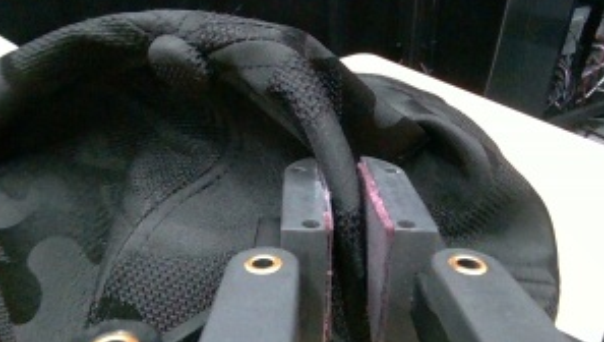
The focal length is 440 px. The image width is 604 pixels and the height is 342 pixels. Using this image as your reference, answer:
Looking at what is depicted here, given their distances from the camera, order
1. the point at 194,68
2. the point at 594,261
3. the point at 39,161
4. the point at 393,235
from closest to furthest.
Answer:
the point at 393,235 < the point at 194,68 < the point at 39,161 < the point at 594,261

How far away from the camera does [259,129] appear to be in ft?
0.377

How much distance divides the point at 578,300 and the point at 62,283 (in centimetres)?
31.6

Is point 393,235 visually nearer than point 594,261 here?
Yes

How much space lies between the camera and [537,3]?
4.854 feet

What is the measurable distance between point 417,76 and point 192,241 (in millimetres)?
592

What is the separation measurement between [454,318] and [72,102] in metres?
0.109

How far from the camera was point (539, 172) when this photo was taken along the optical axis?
42.1 cm

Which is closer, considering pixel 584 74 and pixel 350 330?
pixel 350 330

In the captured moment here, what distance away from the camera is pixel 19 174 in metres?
0.126

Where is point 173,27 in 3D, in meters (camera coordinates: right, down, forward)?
(-0.031, -0.034, 0.107)

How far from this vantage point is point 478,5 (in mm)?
1532

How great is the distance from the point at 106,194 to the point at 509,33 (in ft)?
5.449

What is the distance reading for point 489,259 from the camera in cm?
7.0

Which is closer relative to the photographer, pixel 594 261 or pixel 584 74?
pixel 594 261

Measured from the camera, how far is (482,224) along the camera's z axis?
0.112 metres

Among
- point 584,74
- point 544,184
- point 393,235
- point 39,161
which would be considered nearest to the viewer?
point 393,235

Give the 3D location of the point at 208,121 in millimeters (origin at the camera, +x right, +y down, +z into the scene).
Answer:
(-25, -13, 117)

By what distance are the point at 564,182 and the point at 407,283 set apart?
1.307 ft

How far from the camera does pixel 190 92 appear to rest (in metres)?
0.112

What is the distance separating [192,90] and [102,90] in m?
0.028

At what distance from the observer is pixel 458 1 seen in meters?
1.579

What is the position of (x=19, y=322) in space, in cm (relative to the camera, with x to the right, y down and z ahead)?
(-7.4, 4.0, 11.5)
